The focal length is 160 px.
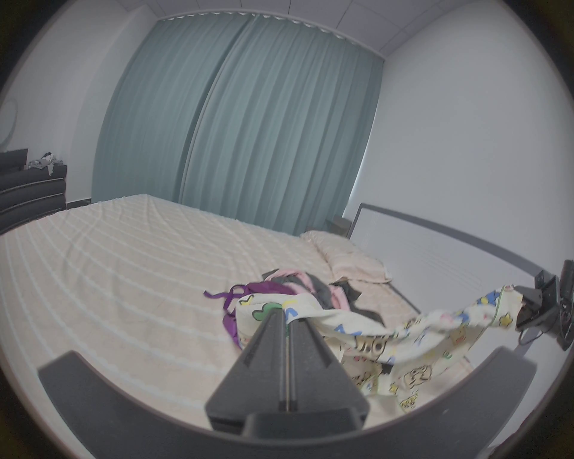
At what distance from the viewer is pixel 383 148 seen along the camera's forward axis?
1.20 m

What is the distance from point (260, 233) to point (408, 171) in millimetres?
1162

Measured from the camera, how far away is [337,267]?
2.559 ft

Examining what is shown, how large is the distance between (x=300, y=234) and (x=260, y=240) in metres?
0.82

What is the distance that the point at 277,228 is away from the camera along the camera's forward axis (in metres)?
1.61

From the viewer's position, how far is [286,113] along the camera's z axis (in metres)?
1.29

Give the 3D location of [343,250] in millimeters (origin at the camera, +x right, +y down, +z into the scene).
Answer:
(376, 135, 971)

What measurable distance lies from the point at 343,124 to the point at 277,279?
1699 mm

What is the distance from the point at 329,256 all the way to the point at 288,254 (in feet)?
0.81

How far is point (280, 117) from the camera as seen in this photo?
129.1 cm

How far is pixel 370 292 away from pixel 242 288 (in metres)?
0.64

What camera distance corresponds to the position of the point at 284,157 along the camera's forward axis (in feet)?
4.66

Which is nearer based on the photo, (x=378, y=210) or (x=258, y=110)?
(x=378, y=210)

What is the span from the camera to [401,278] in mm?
751

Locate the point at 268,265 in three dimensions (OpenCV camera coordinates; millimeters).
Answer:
(-82, 163, 699)

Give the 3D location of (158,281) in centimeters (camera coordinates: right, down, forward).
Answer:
(-38.1, 15.7, 36.9)

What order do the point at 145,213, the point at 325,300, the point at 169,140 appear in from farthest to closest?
the point at 169,140
the point at 145,213
the point at 325,300

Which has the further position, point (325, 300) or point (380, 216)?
point (380, 216)

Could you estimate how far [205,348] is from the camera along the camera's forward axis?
256 mm

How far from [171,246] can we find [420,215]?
1.31 meters

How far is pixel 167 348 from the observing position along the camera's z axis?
21.5 cm

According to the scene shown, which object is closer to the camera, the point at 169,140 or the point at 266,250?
the point at 266,250

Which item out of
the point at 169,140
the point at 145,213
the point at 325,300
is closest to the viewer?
the point at 325,300
